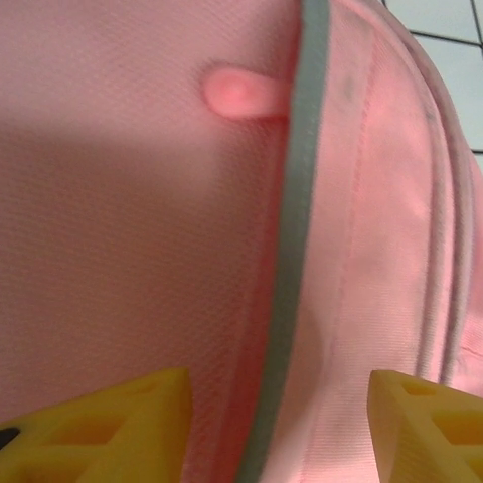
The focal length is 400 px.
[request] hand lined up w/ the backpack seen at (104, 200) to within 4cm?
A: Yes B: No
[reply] B
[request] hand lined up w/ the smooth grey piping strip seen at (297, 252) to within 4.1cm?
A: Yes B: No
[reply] A
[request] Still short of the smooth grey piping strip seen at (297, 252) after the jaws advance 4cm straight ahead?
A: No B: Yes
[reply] A
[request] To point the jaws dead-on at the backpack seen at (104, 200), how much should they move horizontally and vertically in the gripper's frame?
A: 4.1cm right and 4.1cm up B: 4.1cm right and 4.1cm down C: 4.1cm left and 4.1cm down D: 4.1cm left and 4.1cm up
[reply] D
